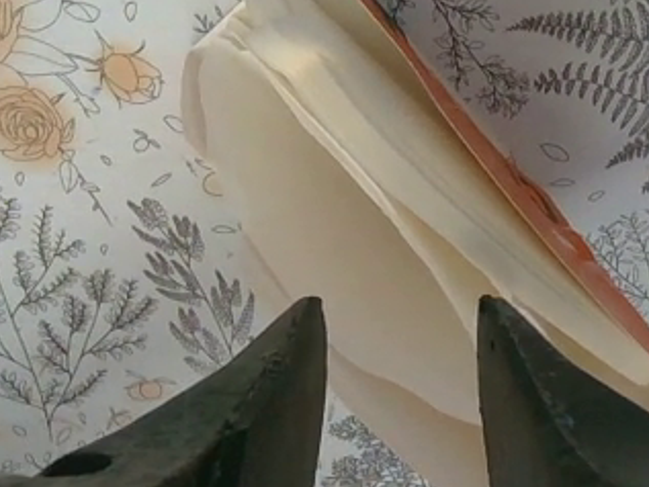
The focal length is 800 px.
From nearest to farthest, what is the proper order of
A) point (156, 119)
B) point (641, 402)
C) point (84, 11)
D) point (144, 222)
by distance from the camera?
point (641, 402) → point (84, 11) → point (156, 119) → point (144, 222)

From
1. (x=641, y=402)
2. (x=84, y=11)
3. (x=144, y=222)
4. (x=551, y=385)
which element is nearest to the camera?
(x=551, y=385)

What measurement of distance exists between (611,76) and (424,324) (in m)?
0.13

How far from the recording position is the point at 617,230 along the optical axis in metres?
0.30

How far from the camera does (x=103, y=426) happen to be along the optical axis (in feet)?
1.13

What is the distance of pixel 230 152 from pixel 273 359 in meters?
0.12

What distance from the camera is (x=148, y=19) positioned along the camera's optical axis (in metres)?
0.25

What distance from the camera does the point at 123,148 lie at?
0.905 feet

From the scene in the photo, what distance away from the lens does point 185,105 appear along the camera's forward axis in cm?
25.8

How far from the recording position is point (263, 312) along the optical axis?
0.32 m

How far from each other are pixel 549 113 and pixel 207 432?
22.0 cm

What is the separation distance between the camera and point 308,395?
0.388 ft

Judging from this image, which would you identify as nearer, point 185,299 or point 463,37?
point 463,37

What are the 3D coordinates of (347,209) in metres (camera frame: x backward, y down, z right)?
(-0.193, -0.008, 0.006)

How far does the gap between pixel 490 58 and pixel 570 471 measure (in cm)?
21.4

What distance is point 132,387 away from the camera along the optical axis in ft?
1.09

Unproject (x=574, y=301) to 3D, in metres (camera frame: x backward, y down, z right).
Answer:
(-0.174, 0.013, 0.056)

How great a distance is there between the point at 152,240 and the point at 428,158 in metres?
0.14

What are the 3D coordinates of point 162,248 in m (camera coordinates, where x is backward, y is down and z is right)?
(-0.298, 0.002, -0.058)

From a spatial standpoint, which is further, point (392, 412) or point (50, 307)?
point (50, 307)

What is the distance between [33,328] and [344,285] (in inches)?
6.62

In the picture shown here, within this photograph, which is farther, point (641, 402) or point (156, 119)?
point (156, 119)

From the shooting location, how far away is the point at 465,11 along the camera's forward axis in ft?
0.83
